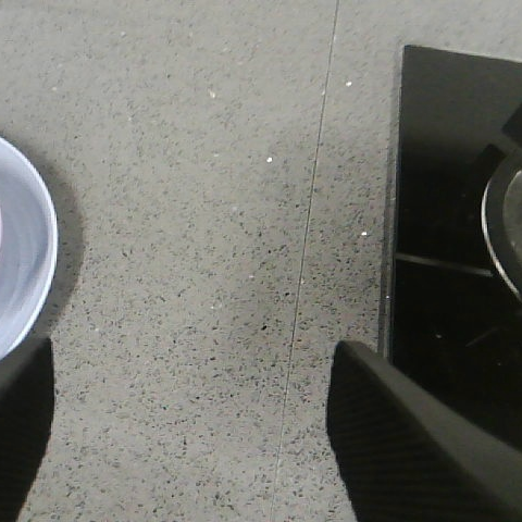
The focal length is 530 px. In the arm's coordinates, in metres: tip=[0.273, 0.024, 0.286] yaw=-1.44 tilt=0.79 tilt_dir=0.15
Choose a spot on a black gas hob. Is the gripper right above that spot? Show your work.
Black gas hob: pixel (468, 339)
Spot straight below the gripper: (194, 445)
Offset right in the image ~ 0.177 m
Offset up in the image ~ 0.066 m
Image right, in the arm's axes = (cos(yaw), sin(yaw)) = (cos(-1.44), sin(-1.44)) = (0.130, -0.991)
Image up, in the arm's axes = (-sin(yaw), cos(yaw)) = (0.991, 0.130)
Move = offset right * image right + offset up * image up = 0.177 * (0.130, -0.991) + 0.066 * (0.991, 0.130) = (0.088, -0.167) m
New position = tip + move = (0.273, 0.024) + (0.088, -0.167) = (0.361, -0.143) m
Length of the move = sqrt(0.088**2 + (-0.167)**2) = 0.189 m
Lined up (within 0.02 m)? 0.189 >= 0.02, so no
